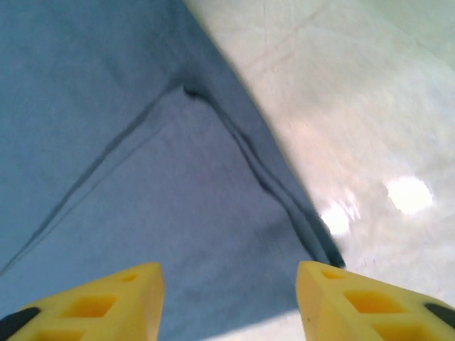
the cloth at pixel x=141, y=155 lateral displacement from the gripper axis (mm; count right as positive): -47
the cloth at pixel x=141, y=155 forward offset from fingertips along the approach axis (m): 0.07
